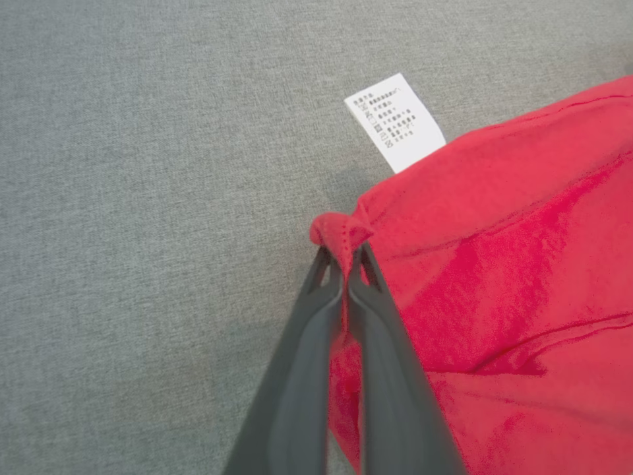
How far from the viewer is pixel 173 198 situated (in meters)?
0.161

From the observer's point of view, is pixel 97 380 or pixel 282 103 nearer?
pixel 97 380

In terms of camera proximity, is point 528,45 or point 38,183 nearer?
point 38,183

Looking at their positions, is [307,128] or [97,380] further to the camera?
[307,128]

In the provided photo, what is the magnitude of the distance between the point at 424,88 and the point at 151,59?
0.158 metres

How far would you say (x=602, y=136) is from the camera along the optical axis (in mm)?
180

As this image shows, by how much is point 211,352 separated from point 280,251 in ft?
0.178

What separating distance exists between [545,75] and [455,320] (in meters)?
0.175

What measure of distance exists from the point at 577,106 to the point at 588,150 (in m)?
0.027

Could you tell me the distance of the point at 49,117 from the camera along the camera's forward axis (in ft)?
0.551

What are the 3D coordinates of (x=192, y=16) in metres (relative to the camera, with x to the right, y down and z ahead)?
(-0.074, -0.133, 0.190)

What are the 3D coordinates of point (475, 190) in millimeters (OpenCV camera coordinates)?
(85, -25, 165)

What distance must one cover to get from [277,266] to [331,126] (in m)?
0.083

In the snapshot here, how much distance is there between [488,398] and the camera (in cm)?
14.7

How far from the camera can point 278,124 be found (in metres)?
0.174

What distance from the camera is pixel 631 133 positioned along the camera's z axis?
18.2cm

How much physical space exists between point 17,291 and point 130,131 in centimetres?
9.0

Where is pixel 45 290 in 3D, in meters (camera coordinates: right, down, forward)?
(-0.122, 0.024, 0.149)

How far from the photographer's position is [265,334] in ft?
0.491

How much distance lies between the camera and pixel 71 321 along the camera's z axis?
14.6 centimetres

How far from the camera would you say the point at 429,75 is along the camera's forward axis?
190 mm
